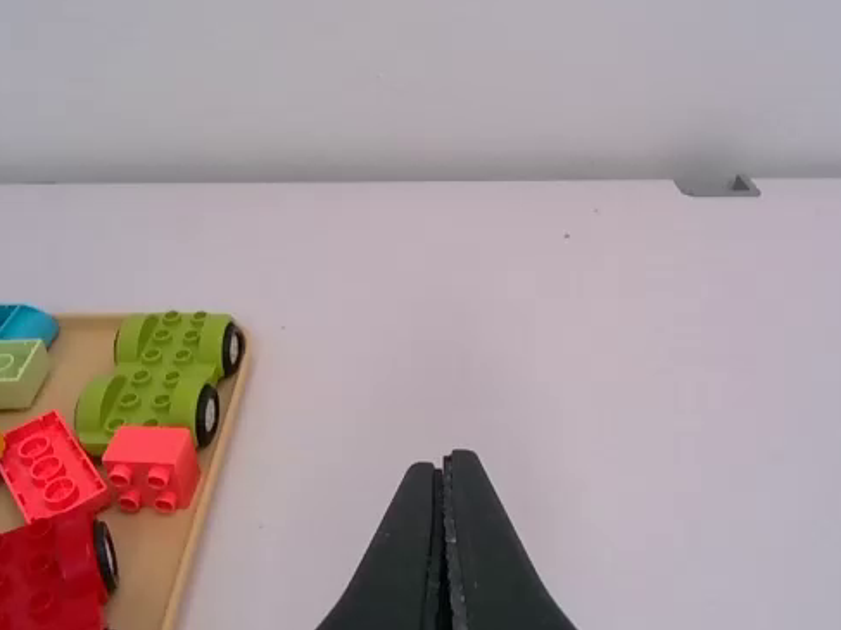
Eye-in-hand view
Along the gripper's forward direction, how far do the fingertips have left to the red block at (151,463)? -> 5.7 inches
Robot self-check: advance 20 inches in gripper direction; still short of the green brick at (0,377)? Yes or no? -> no
Align with the red block at (151,463): left or right? -> left
Relative to the TCP, is the green brick at (0,377) off to the right? Yes or no? -> no
